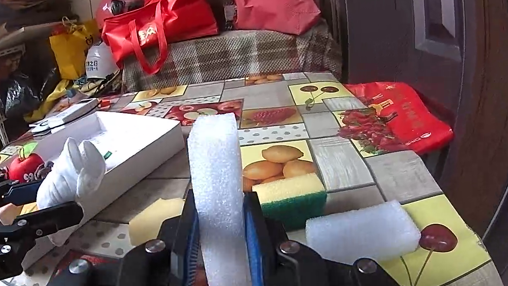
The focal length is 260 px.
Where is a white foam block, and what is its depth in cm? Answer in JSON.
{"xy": [214, 157], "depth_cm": 10.1}
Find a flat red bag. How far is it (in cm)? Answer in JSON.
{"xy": [403, 121], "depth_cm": 53.3}
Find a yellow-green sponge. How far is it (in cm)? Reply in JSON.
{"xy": [291, 195], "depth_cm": 19.6}
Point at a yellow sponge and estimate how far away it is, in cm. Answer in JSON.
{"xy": [155, 215], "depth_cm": 20.2}
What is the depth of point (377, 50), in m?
0.67
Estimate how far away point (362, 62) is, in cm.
70.1
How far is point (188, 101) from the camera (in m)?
0.60
